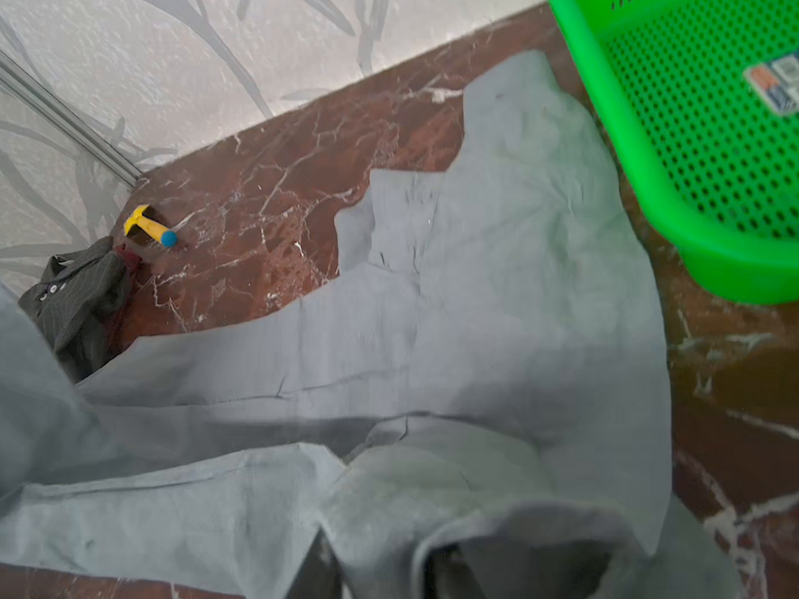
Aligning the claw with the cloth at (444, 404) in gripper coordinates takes 5.0 centimetres to the right and 9.2 centimetres down.
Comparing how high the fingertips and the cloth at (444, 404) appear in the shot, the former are lower.
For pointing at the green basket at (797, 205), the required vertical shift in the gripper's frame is up.
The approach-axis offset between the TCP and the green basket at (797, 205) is 18.3 centimetres.
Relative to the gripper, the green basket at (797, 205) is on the right.
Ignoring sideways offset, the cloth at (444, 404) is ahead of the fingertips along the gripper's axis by 15.8 centimetres.
